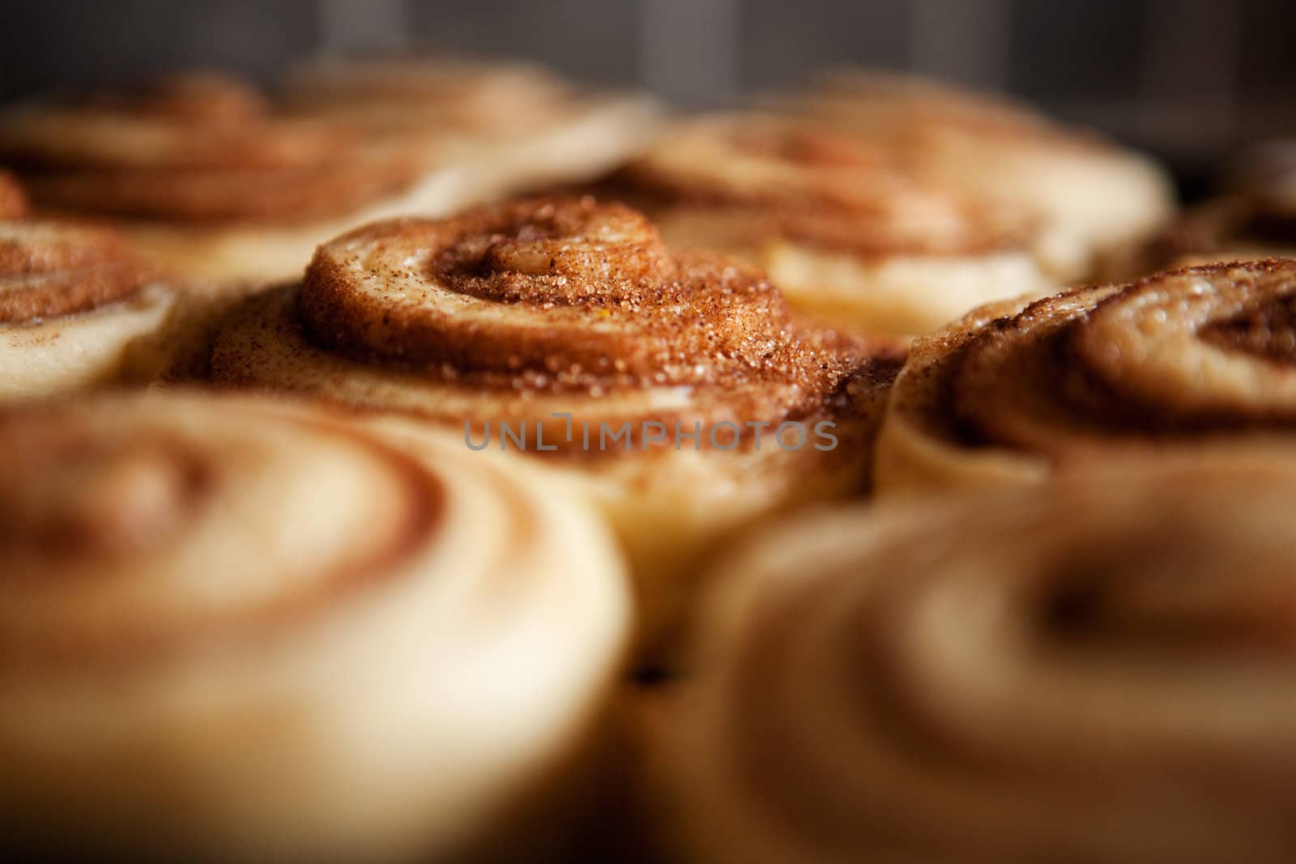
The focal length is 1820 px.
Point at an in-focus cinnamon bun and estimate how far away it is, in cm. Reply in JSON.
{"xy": [580, 364], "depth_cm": 21.2}
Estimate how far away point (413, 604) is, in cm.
16.4
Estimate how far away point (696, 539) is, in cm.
20.1
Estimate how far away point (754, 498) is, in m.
0.203
